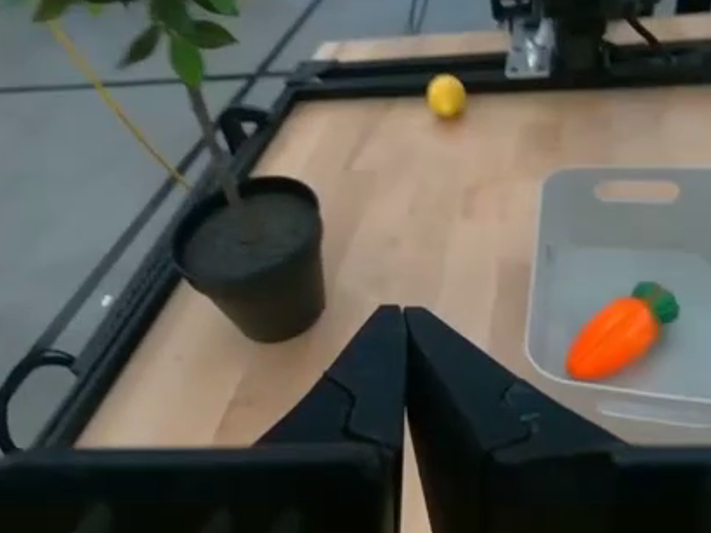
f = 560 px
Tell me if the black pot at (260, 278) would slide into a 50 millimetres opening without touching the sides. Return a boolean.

False

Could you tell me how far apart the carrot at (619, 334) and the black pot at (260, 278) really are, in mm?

245 millimetres

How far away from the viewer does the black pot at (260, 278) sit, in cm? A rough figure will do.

40 centimetres

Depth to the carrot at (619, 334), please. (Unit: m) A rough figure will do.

0.37 metres

